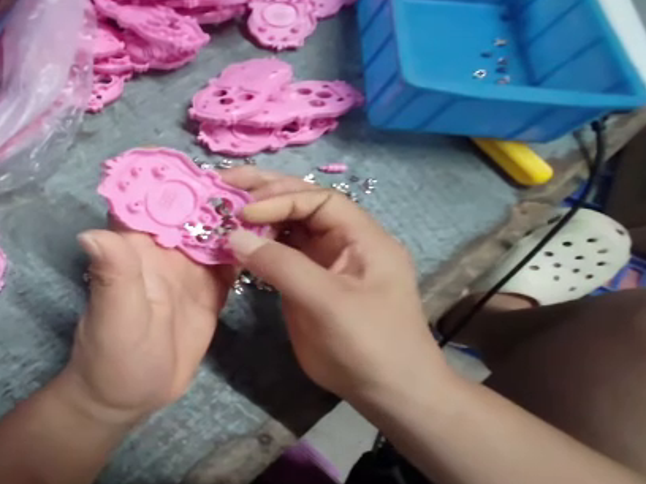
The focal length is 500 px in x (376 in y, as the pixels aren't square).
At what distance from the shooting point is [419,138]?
40.9 centimetres

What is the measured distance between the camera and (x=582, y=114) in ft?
1.240

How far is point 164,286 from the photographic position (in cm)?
21.3

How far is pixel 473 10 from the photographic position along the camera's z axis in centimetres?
45.7

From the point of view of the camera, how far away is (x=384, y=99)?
0.353 meters

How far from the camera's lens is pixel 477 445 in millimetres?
239

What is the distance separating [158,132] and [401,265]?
0.684 feet

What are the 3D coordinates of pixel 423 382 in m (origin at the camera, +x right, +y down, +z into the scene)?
(0.034, 0.072, 0.229)

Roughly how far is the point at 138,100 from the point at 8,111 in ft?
0.350

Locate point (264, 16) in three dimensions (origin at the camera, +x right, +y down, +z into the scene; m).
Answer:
(-0.043, -0.234, 0.399)

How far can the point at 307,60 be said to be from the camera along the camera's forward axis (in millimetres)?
405

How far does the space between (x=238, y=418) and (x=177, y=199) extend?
0.173 meters

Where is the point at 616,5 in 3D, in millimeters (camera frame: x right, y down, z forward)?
(198, -232, 475)

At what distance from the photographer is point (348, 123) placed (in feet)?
1.293

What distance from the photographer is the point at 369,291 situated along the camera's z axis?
21.7 centimetres
